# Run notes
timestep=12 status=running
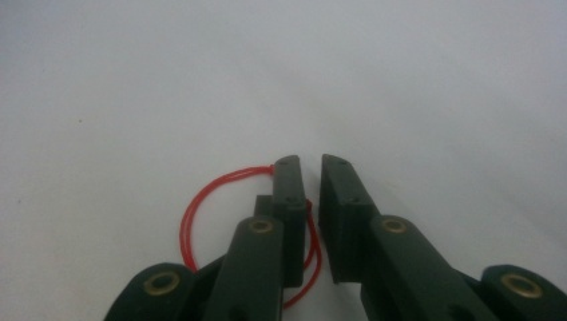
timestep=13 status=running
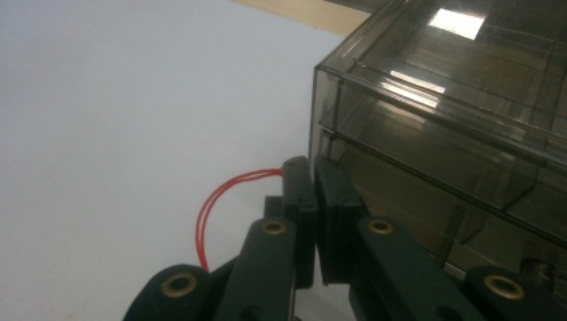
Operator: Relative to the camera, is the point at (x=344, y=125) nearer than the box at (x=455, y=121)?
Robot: No.
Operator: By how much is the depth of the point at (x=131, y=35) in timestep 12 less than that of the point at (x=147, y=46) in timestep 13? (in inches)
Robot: 5.8 in.
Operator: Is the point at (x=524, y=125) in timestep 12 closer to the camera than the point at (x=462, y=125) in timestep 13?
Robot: No.
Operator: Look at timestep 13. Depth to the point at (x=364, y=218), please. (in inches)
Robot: Approx. 2.8 in.
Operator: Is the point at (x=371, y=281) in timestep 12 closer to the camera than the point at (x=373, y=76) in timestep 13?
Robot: Yes.
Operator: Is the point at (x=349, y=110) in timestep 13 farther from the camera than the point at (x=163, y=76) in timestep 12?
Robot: No.
